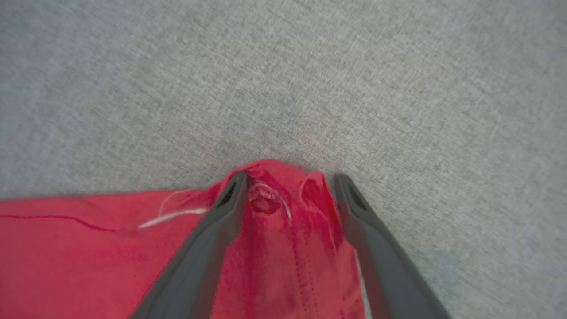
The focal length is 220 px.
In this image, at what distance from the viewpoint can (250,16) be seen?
0.083m

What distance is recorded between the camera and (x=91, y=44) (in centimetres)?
8.6

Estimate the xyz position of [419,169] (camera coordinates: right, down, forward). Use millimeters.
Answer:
(58, 5, 91)

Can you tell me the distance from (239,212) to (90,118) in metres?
0.075

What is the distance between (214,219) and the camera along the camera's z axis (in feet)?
0.246

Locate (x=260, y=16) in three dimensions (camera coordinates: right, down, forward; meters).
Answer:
(-0.008, -0.055, 0.083)

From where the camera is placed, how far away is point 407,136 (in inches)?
3.52

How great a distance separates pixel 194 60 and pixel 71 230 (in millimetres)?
94

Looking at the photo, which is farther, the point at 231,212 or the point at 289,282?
the point at 289,282

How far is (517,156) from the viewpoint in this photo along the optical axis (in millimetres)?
91

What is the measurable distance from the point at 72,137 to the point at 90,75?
0.028m

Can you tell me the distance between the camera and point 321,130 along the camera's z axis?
0.088 meters

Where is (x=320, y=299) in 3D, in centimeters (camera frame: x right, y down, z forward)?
(1.7, 6.4, 9.8)

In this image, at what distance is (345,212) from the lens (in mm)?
84

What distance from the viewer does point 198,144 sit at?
0.090 metres

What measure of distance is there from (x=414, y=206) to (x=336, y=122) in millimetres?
50

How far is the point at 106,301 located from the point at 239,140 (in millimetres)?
98

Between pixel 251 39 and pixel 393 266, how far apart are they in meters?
0.092

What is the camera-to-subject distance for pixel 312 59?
0.279 ft
